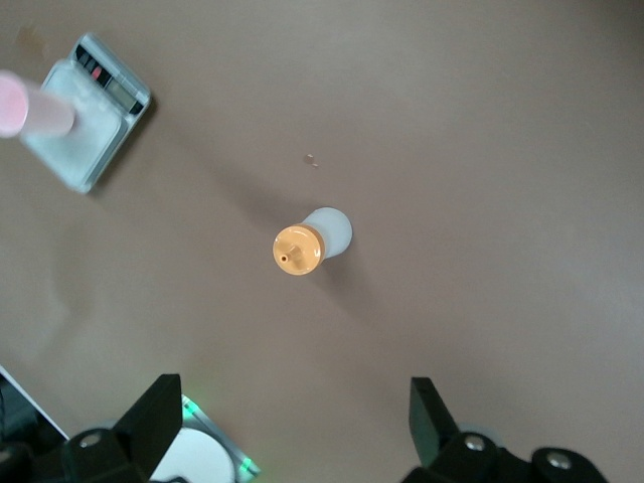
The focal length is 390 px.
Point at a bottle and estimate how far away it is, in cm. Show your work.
Location: (303, 246)
Opposite edges: (301, 222), (323, 259)
Size in pixels = sqrt((323 - 301)^2 + (259 - 222)^2) = 43 px
Real size: about 4.6 cm
Depth = focal length * real size / size in pixels = 390 * 4.6 / 43 = 41.7 cm
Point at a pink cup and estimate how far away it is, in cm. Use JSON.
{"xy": [30, 111], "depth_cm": 50.5}
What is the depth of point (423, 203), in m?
0.530
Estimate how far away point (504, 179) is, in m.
0.503
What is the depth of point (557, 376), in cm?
52.8
